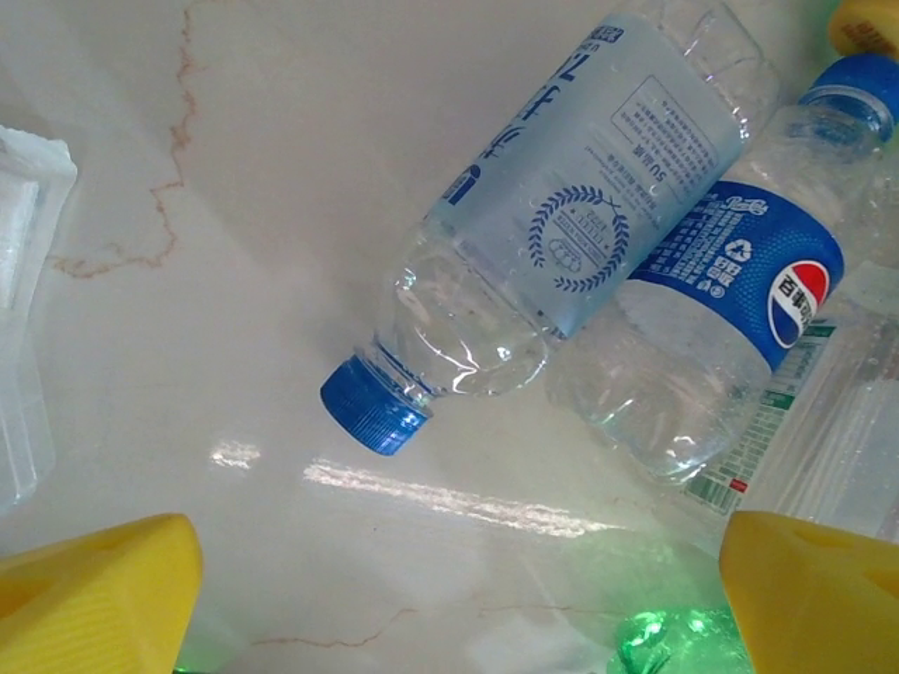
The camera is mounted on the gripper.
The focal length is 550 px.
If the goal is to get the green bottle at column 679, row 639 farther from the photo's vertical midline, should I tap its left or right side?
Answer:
Left
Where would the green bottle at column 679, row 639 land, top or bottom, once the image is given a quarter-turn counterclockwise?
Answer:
Top
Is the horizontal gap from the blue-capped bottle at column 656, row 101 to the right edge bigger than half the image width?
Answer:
No
